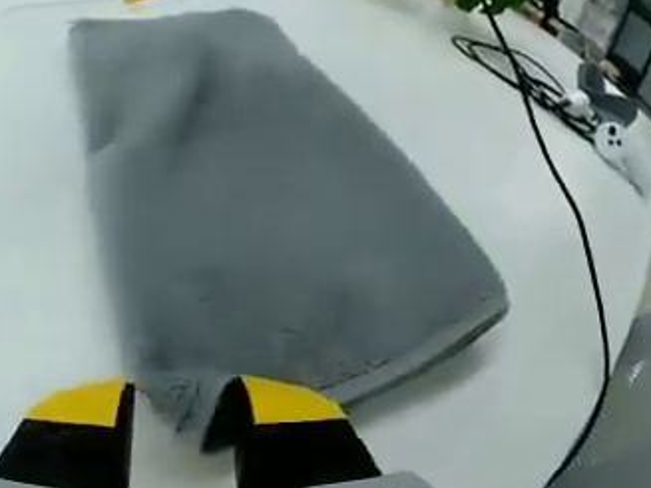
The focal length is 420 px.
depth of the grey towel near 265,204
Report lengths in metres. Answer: Roughly 0.211 m.
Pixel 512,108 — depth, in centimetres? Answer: 52.3 cm or so.
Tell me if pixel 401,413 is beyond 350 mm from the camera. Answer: no
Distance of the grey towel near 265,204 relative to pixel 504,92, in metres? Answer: 0.502 m
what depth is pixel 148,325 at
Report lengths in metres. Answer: It's about 0.154 m away.
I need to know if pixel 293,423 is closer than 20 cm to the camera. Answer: yes
